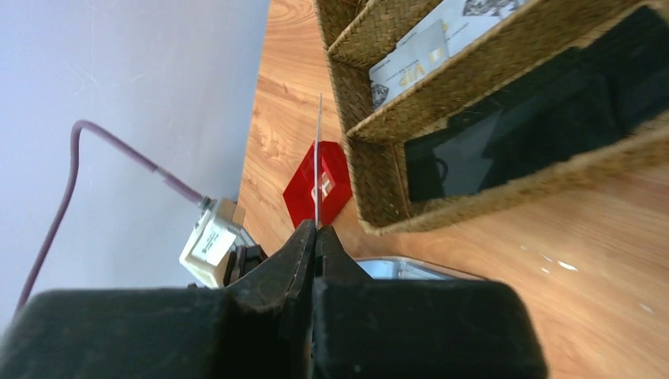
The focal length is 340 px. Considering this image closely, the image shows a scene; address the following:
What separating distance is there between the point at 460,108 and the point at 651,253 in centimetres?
14.6

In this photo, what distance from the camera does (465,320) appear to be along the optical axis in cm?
3.2

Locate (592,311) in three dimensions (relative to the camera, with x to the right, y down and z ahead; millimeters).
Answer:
(151, 71, 193)

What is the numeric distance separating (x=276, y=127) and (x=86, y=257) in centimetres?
42.8

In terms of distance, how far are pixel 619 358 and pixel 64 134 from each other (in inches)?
26.99

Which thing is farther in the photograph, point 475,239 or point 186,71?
point 186,71

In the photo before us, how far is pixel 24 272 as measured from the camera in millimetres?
560

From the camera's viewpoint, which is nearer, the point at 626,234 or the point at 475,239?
the point at 626,234

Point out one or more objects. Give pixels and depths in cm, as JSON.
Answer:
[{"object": "basket", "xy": [375, 178], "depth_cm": 28.9}]

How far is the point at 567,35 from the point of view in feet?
0.640

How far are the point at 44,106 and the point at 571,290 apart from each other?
0.664 m

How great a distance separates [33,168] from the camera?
1.692 feet

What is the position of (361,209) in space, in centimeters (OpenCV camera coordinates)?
(2.4, 1.7, 26.4)

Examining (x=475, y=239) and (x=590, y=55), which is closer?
(x=590, y=55)

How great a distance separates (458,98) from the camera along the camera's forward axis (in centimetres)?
24.8

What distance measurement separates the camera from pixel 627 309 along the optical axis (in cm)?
18.0

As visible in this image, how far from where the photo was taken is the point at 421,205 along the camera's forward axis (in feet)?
0.931

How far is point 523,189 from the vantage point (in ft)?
0.561
